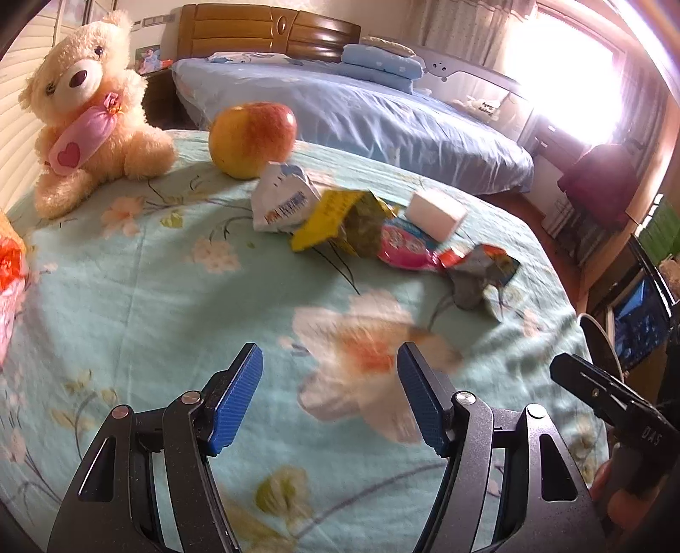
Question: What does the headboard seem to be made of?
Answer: Brown wood

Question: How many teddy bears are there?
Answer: One

Question: Report the point-to-point distance between the green floral bedspread near 170,306 and the blue-covered bed near 361,111. Report lengths in millimeters. Return JSON.
Answer: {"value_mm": 452}

Question: How much more depth does the blue-covered bed near 361,111 have than the spot near 283,200, in millimeters? Return JSON.
Answer: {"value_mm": 225}

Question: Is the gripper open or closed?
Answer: Open

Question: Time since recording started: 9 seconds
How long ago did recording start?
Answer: Recording started 9 seconds ago.

Question: Going by depth from the camera, is the green floral bedspread near 170,306 the nearer one relative to the spot at 232,270? Return JSON.
Answer: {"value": true}

Question: Give the 3D distance separating the apple near 253,138 and the spot at 232,270. Report lengths in millimeters. Return JSON.
Answer: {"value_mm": 126}

